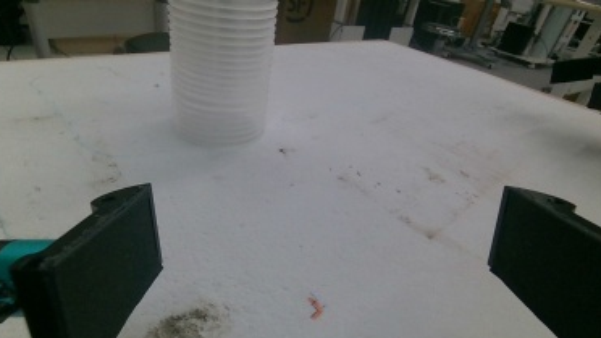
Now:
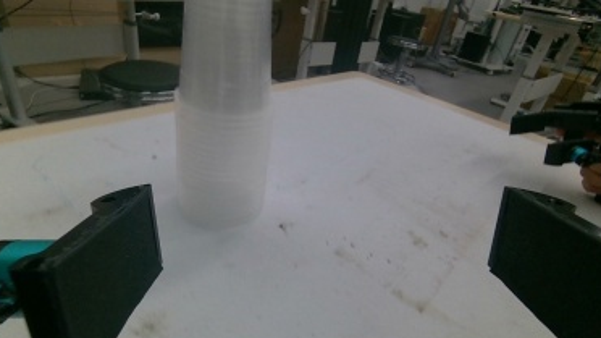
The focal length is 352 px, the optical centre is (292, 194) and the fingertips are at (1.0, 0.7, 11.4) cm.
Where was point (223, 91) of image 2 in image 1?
out of view
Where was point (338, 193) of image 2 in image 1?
[349, 129]
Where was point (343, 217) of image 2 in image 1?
[351, 150]
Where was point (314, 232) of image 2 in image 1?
[317, 158]
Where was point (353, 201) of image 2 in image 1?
[364, 137]
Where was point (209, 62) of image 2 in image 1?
out of view
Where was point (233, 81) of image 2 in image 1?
out of view
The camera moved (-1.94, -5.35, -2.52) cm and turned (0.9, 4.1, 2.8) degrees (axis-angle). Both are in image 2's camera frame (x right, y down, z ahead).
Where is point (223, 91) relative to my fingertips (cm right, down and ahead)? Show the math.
Same point in image 1: out of view, so can't triangulate
Estimated depth: about 22.0 cm
Right of the camera = (x - centre x) * depth / focal length = (223 - 292) * 22.0 / 352 = -4.3 cm
Down from the camera = (y - centre y) * depth / focal length = (91 - 194) * 22.0 / 352 = -6.4 cm
Offset = (right, down, depth) - fingertips = (-4.3, -6.4, 22.0) - (1.0, 0.7, 11.4) = (-5.3, -7.1, 10.6) cm
Between the fingers? no
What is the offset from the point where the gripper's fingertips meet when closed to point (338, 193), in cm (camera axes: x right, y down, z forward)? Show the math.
Same point in image 1: (349, 129)
Lens distortion: small
With the camera's turn undone = (349, 129) rotated by (-0.9, -4.1, -2.8) degrees = (320, 133)
Parallax in y = 133 - 193 = -60 px
Pixels from centre = 133 - 194 = -61 px
Depth = (focal length * move down - pixels from centre * move ahead) / parallax = (352 * (-5.35) - (-61) * (-2.52)) / (-60) = (-1883.2 - 153.72) / (-60) = -2036.92 / (-60) = 33.9 cm
Right of the camera = (x - centre x) * depth / focal length = (338 - 292) * 33.9 / 352 = 4.4 cm
Down from the camera = (y - centre y) * depth / focal length = (193 - 194) * 33.9 / 352 = -0.1 cm
Offset = (right, down, depth) - fingertips = (4.4, -0.1, 33.9) - (1.0, 0.7, 11.4) = (3.4, -0.8, 22.5) cm
Between the fingers? no
